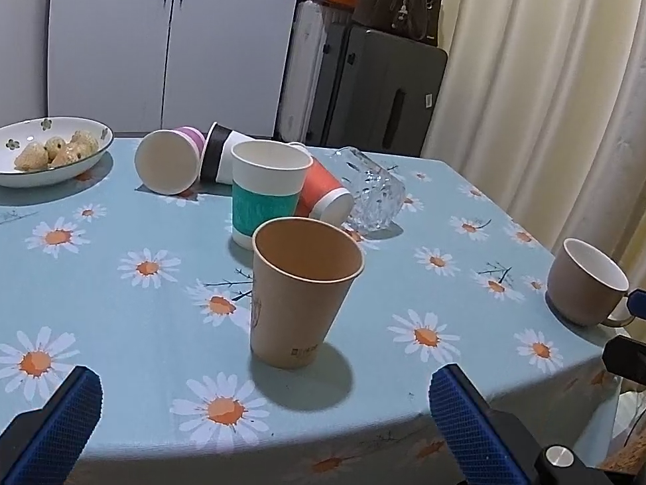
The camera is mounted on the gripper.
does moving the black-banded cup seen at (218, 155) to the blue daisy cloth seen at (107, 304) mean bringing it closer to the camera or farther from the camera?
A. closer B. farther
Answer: A
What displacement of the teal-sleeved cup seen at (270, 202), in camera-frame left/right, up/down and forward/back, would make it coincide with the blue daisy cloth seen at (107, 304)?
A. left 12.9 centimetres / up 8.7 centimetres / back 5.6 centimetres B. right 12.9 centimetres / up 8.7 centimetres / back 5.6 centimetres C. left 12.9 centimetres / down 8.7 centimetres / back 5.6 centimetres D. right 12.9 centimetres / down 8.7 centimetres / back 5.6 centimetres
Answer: C
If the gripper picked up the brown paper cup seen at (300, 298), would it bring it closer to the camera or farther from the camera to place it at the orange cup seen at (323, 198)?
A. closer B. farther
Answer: B
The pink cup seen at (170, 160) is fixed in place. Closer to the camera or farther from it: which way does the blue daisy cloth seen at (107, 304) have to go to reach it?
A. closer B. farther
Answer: B
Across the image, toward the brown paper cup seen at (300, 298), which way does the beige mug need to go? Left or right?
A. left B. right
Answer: A
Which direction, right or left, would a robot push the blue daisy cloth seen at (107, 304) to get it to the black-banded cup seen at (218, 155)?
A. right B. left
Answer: A
